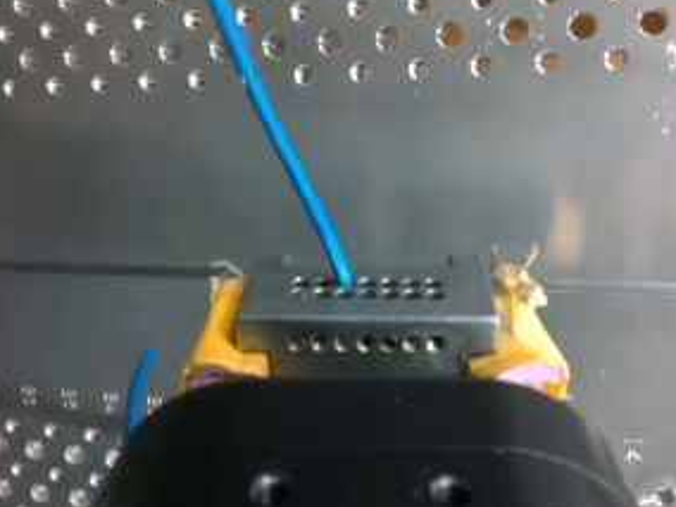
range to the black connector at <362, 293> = 125 mm.
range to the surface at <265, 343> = 122 mm.
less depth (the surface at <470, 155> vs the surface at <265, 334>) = The surface at <265, 334>.
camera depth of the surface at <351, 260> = 254 mm.
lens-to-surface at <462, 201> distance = 239 mm.
